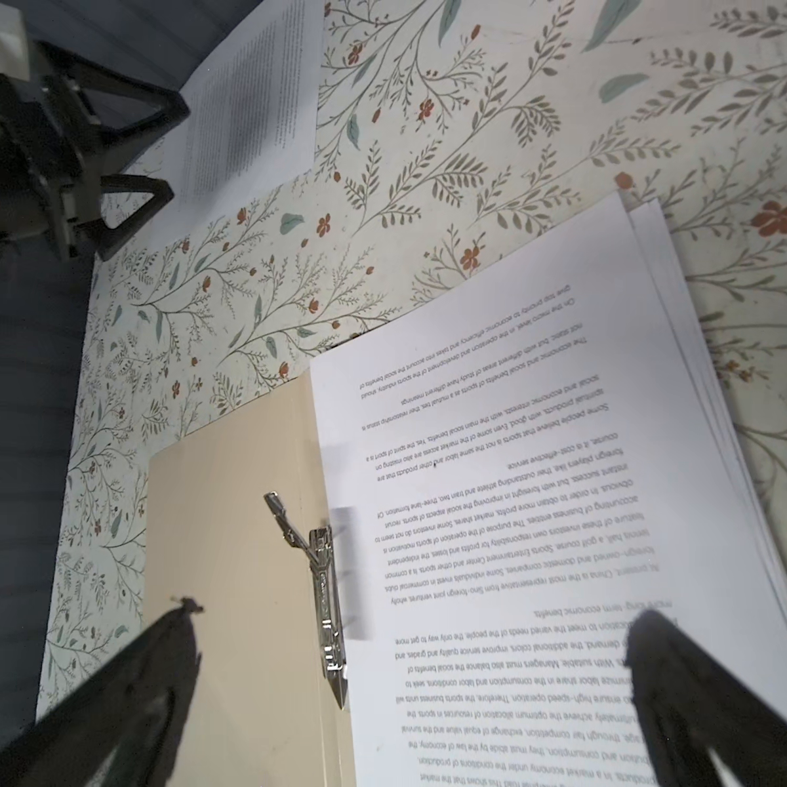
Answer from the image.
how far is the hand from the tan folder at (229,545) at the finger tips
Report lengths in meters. approximately 0.307 metres
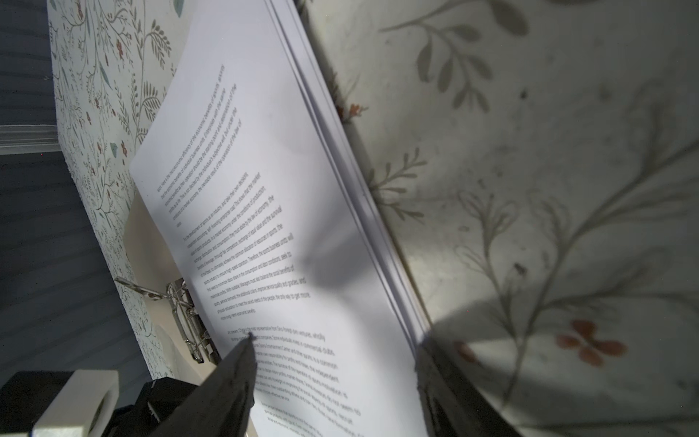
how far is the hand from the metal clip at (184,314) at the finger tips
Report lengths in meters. approximately 0.218 metres
